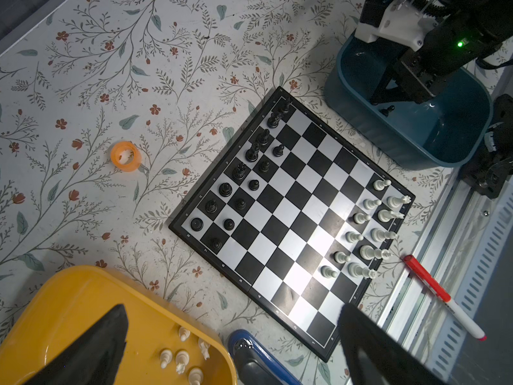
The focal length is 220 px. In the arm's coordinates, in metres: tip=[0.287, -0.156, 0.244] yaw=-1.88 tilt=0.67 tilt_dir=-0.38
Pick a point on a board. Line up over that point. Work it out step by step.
Board: at (293, 222)
Going straight down, the gripper lands at: (221, 264)
Error right in the picture ≈ 0.108 m
Error up in the picture ≈ 0.057 m
Picture right, in the arm's axes = (cos(yaw), sin(yaw)) = (cos(-1.88), sin(-1.88)) = (-0.304, -0.953)
Picture up, in the arm's axes = (-sin(yaw), cos(yaw)) = (0.953, -0.304)
Move = error right × picture right + error up × picture up = 0.108 × (-0.304, -0.953) + 0.057 × (0.953, -0.304) = (0.021, -0.120) m
Goal = tip + move = (0.287, -0.156) + (0.021, -0.120) = (0.308, -0.276) m
Length of the move = √(0.021² + (-0.120)²) = 0.122 m
Lined up before moving (within 0.02 m)? 0.122 ≥ 0.02, so no
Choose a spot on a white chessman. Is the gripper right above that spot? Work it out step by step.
White chessman: at (357, 270)
Going straight down, the gripper lands at: (221, 264)
Error right in the picture ≈ 0.196 m
Error up in the picture ≈ -0.009 m
Picture right, in the arm's axes = (cos(yaw), sin(yaw)) = (cos(-1.88), sin(-1.88)) = (-0.304, -0.953)
Picture up, in the arm's axes = (-sin(yaw), cos(yaw)) = (0.953, -0.304)
Move = error right × picture right + error up × picture up = 0.196 × (-0.304, -0.953) + (-0.009) × (0.953, -0.304) = (-0.068, -0.184) m
Goal = tip + move = (0.287, -0.156) + (-0.068, -0.184) = (0.219, -0.340) m
Length of the move = √((-0.068)² + (-0.184)²) = 0.196 m
Lined up (within 0.02 m)? 0.196 ≥ 0.02, so no
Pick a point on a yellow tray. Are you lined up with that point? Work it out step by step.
Yellow tray: at (83, 290)
Going straight down, the gripper lands at: (221, 264)
Error right in the picture ≈ -0.188 m
Error up in the picture ≈ -0.031 m
Picture right, in the arm's axes = (cos(yaw), sin(yaw)) = (cos(-1.88), sin(-1.88)) = (-0.304, -0.953)
Picture up, in the arm's axes = (-sin(yaw), cos(yaw)) = (0.953, -0.304)
Move = error right × picture right + error up × picture up = -0.188 × (-0.304, -0.953) + (-0.031) × (0.953, -0.304) = (0.028, 0.189) m
Goal = tip + move = (0.287, -0.156) + (0.028, 0.189) = (0.315, 0.033) m
Length of the move = √(0.028² + 0.189²) = 0.191 m
Lined up (within 0.02 m)? 0.191 ≥ 0.02, so no
